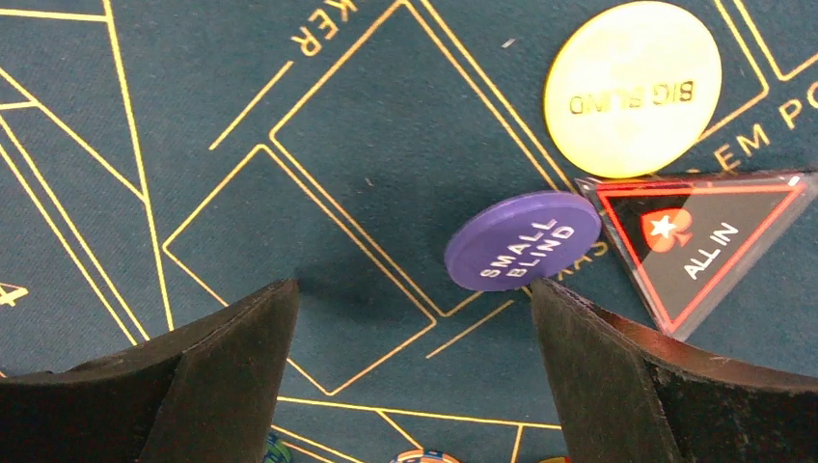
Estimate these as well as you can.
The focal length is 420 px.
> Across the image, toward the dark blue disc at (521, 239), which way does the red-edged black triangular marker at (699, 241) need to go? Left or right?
left
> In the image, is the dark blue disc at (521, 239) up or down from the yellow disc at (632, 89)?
down
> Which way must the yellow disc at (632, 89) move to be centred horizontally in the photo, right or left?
left
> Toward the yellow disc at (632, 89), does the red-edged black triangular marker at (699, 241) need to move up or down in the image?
up
